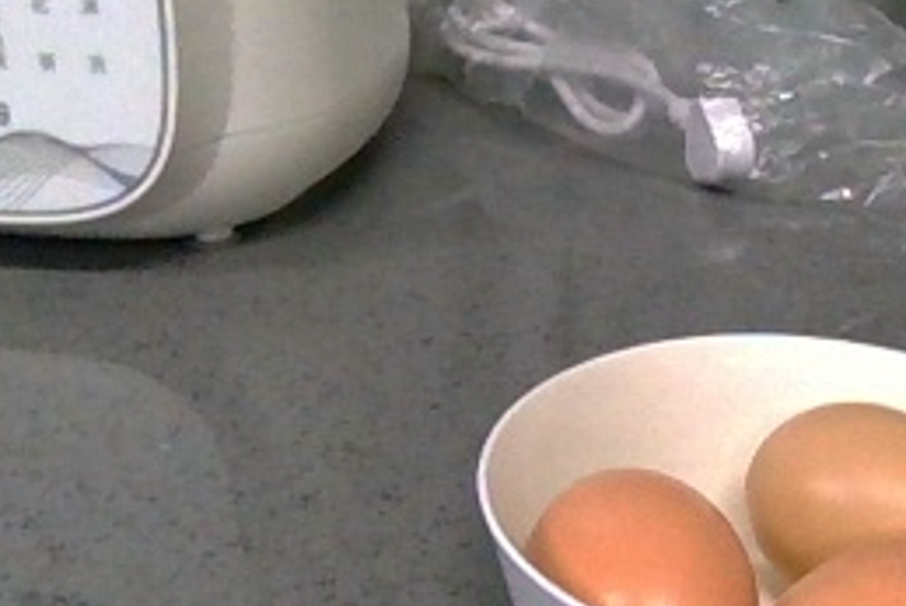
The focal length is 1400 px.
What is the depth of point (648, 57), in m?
0.581
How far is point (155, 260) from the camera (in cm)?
46.2
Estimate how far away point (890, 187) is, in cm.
52.1
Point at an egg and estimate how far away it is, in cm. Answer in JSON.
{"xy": [624, 537], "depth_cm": 24.7}
